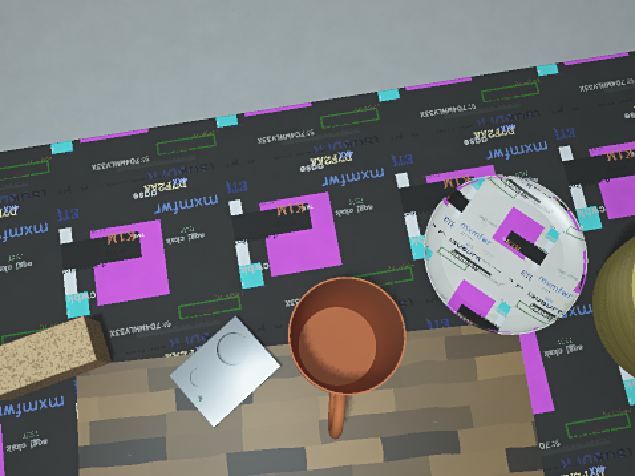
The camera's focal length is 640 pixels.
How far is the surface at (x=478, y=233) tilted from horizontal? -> 0°
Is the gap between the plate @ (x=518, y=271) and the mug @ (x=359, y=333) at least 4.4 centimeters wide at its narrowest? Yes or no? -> yes
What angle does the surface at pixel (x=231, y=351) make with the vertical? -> 90°
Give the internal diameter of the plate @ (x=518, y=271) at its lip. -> 16.6 centimeters
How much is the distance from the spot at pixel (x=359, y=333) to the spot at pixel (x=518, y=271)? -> 17.9 centimeters
